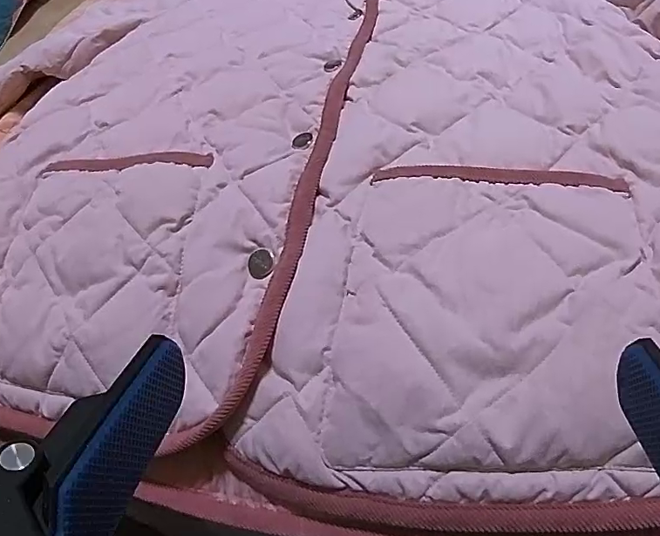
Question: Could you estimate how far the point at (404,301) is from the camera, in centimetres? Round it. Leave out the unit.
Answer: 23

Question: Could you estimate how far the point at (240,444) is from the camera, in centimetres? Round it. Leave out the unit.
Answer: 23

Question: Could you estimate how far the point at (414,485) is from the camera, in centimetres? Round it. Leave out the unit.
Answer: 20

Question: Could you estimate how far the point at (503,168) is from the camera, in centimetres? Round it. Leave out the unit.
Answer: 28

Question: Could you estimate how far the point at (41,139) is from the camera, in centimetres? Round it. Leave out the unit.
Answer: 38

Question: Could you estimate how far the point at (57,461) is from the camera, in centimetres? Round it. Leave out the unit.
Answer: 8

